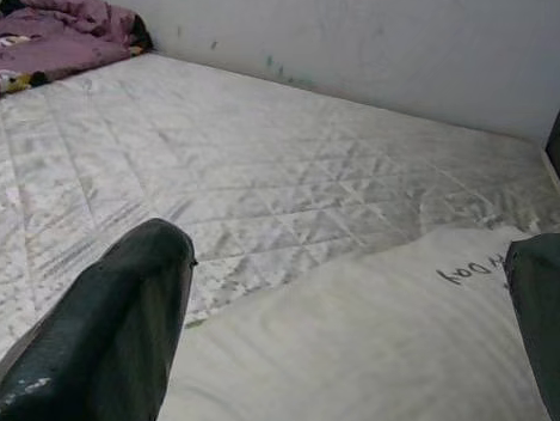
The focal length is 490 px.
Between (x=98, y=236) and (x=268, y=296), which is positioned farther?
(x=98, y=236)

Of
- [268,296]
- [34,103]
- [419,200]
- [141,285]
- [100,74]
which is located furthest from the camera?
[100,74]

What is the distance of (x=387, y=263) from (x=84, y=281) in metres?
0.454

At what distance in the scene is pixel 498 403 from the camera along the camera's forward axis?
34.7 centimetres

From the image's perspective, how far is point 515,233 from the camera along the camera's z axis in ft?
1.946

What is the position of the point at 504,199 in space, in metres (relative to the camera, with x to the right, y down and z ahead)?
(0.463, -0.024, 0.985)

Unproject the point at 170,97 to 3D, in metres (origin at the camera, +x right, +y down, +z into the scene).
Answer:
(-0.271, -0.279, 1.246)

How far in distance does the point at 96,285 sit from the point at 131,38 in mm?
1559

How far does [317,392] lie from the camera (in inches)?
13.53

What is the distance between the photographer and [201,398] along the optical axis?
34.7 cm

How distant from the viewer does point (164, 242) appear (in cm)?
8.9

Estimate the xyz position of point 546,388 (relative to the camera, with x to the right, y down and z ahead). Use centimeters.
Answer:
(4.9, 3.2, 8.5)

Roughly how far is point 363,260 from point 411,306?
10.1 cm

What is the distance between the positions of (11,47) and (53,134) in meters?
0.499

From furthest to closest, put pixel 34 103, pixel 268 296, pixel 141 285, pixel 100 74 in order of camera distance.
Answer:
pixel 100 74, pixel 34 103, pixel 268 296, pixel 141 285

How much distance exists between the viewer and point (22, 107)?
1086 mm

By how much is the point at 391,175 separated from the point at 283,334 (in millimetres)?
684

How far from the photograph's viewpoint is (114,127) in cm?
105.4

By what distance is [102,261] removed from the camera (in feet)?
0.260

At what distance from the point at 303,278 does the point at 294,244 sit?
27.0 cm

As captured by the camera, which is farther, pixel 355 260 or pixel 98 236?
pixel 98 236

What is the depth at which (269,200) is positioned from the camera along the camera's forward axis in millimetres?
864

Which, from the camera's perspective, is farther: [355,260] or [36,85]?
[36,85]
